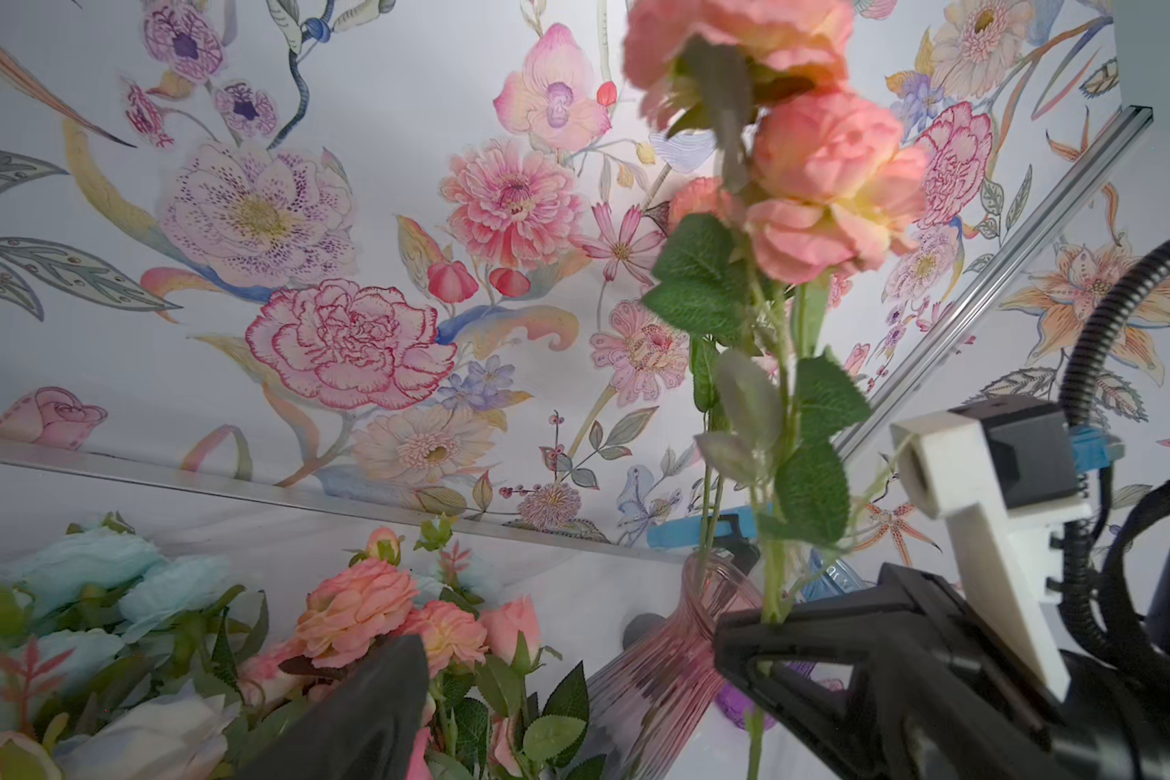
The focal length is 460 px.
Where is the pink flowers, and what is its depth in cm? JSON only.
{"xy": [357, 611], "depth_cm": 28.0}
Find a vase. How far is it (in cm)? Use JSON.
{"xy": [661, 683], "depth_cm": 36.1}
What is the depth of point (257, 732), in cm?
25.8
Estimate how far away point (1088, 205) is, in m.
0.717
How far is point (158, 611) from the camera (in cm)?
27.1
